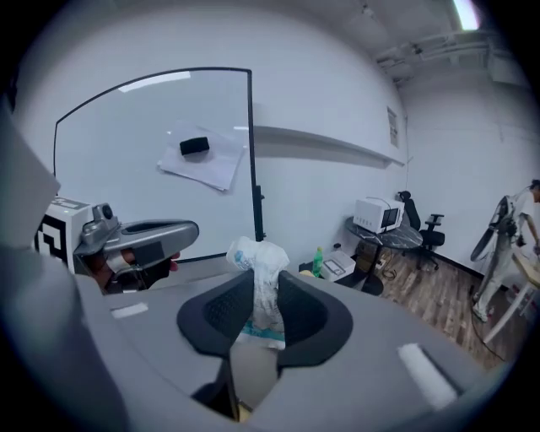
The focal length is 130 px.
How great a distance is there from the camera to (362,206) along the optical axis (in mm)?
1051

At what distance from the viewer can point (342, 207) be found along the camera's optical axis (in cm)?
130.5

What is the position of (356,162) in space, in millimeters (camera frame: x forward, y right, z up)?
(1231, 998, 583)

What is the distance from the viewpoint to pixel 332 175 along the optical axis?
1140 millimetres

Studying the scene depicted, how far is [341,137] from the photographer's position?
0.874 m

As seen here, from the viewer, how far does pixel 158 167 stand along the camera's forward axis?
16.08 inches

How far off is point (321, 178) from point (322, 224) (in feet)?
1.500

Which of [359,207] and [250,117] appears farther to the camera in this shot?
[359,207]

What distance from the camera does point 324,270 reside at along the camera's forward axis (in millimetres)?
834

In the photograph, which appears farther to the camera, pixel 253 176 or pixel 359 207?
pixel 359 207

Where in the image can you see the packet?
[257, 254]

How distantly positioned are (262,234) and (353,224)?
3.379 ft

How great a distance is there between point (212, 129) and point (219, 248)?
1.791 feet

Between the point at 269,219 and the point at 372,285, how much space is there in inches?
61.74

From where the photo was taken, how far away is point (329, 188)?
1163 mm

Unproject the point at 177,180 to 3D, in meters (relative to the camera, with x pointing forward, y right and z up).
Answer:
(0.453, -0.377, 0.138)

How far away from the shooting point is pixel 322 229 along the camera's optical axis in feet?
4.152

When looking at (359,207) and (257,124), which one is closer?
(257,124)
